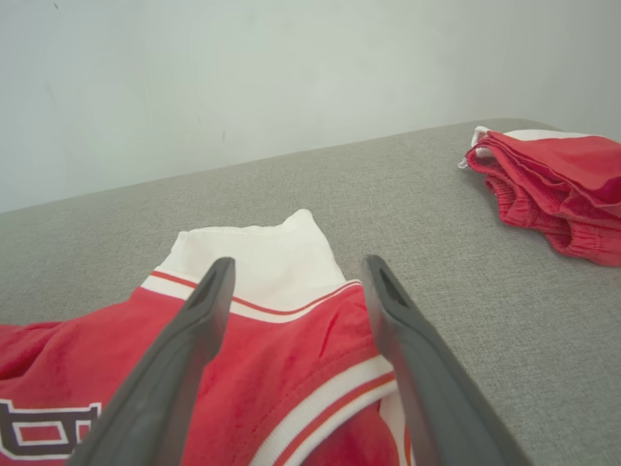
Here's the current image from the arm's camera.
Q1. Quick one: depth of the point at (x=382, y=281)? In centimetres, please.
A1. 9.7 cm

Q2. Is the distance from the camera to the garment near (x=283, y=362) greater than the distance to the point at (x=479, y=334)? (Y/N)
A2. N

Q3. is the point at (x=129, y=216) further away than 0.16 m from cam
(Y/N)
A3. Y

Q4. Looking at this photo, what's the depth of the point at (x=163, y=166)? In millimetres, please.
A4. 627 mm

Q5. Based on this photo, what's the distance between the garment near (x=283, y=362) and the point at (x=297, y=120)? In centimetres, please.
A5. 52.4 cm

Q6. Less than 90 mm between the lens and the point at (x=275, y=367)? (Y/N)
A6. N

